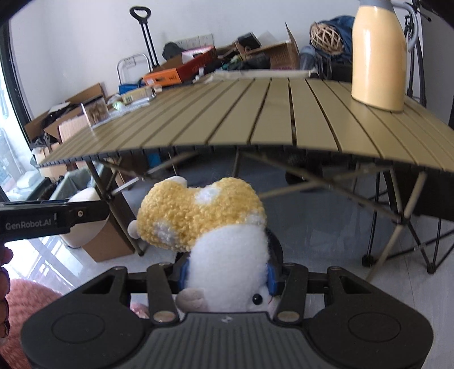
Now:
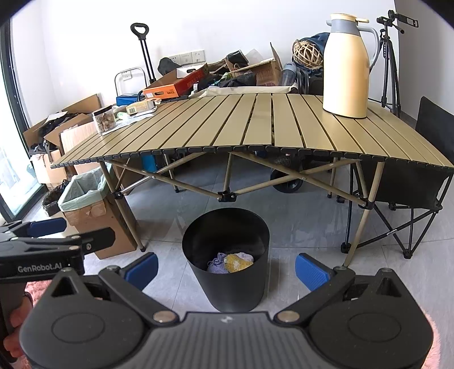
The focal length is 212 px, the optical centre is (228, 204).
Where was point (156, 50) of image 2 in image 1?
[161, 35]
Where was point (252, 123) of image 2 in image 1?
[266, 113]
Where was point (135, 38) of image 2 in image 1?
[135, 22]
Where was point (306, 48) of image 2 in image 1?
[324, 31]
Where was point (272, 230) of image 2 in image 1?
[286, 238]
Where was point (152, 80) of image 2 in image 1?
[155, 66]
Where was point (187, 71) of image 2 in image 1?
[193, 55]
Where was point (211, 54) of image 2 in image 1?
[220, 38]
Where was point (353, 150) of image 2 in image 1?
[402, 158]
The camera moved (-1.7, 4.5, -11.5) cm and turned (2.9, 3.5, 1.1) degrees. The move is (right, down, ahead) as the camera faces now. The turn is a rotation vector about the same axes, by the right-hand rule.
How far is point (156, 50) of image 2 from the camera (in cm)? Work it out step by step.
In image 1: (161, 35)
Lens distortion: too large to triangulate
Estimated depth ≈ 114.5 cm
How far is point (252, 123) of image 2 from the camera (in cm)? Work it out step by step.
In image 1: (266, 113)
Lens distortion: too large to triangulate
Estimated depth ≈ 47.9 cm
